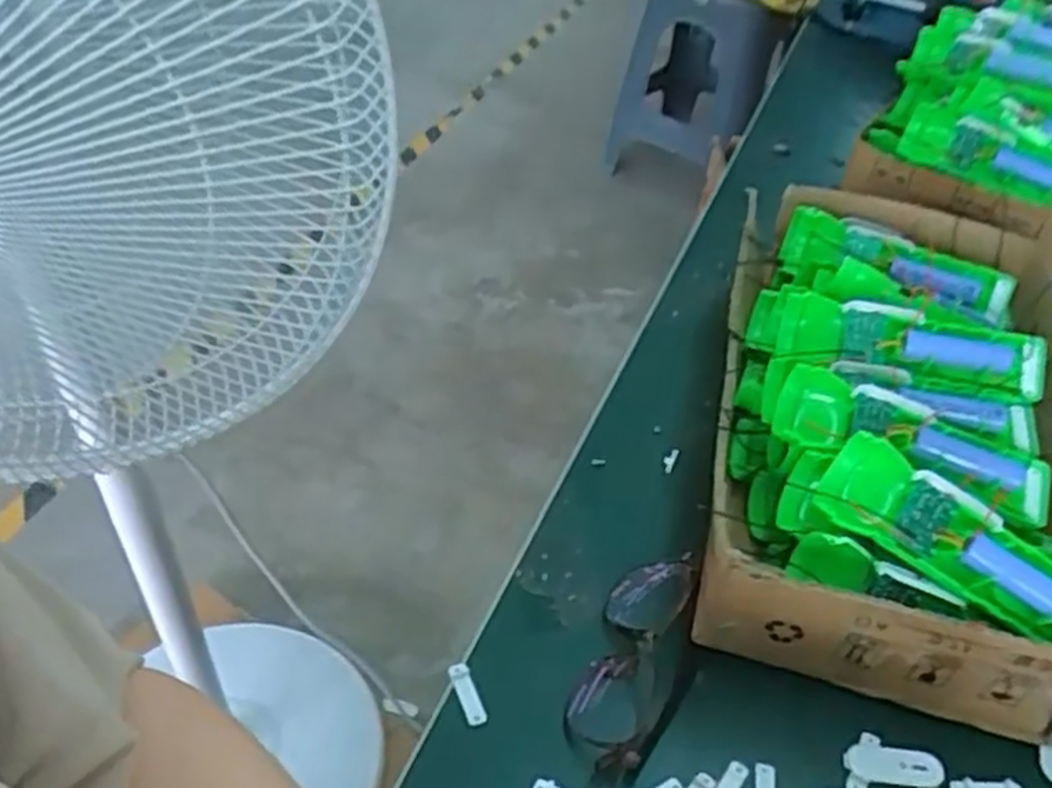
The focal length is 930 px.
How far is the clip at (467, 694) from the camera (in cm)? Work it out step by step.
Edges: (455, 663), (479, 726)
Actual size ≈ 3.6 cm
Size in the image = √((479 - 455)² + (726 - 663)²) = 67 px
Distance = focal length · actual size / size in the image = 930 · 3.6 / 67 = 50.0 cm
